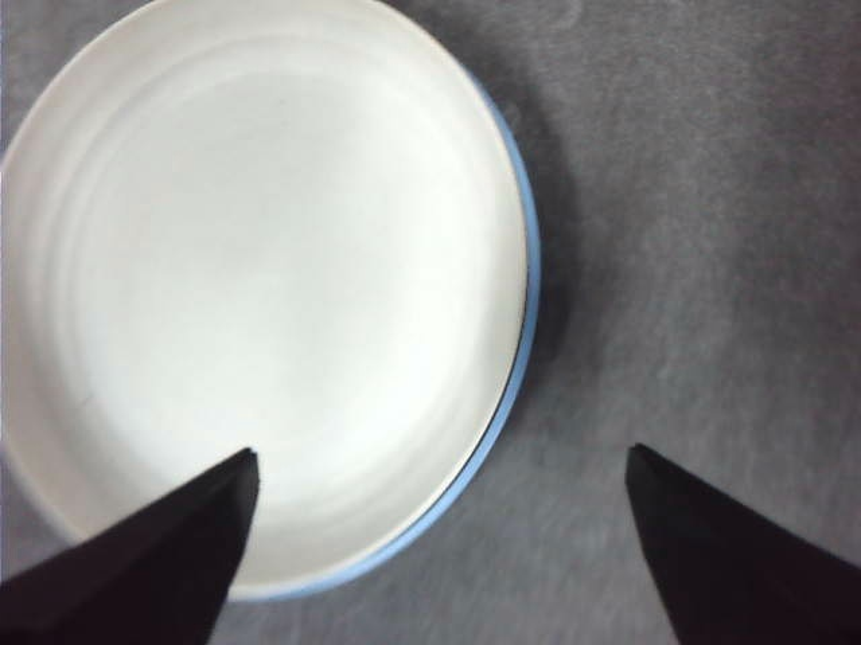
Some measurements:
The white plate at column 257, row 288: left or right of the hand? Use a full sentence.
Horizontally, the white plate at column 257, row 288 is offset from the gripper to the left.

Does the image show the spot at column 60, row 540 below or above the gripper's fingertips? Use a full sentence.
In the image, the spot at column 60, row 540 is below the gripper's fingertips.

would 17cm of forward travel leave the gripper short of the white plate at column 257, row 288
No

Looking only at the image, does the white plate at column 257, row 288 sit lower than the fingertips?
No.

